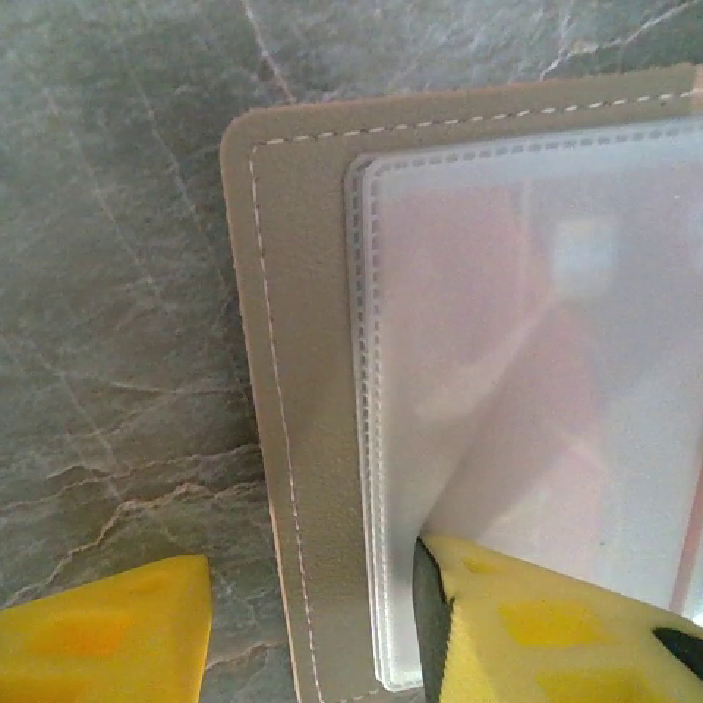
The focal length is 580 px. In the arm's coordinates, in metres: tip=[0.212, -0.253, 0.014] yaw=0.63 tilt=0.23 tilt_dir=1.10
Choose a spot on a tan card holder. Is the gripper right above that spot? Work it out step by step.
Tan card holder: pixel (289, 157)
Where the gripper would land: (310, 566)
Gap right in the picture ≈ -0.002 m
Gap up in the picture ≈ 0.063 m
Picture right, in the arm's axes = (cos(yaw), sin(yaw)) = (cos(0.63), sin(0.63)) = (0.808, 0.589)
Picture up, in the arm's axes = (-sin(yaw), cos(yaw)) = (-0.589, 0.808)
Move = gap right × picture right + gap up × picture up = -0.002 × (0.808, 0.589) + 0.063 × (-0.589, 0.808) = (-0.039, 0.050) m
New position = tip + move = (0.212, -0.253) + (-0.039, 0.050) = (0.173, -0.203) m
Distance to move = √((-0.039)² + 0.050²) = 0.063 m
Lined up (within 0.02 m)? 0.063 ≥ 0.02, so no
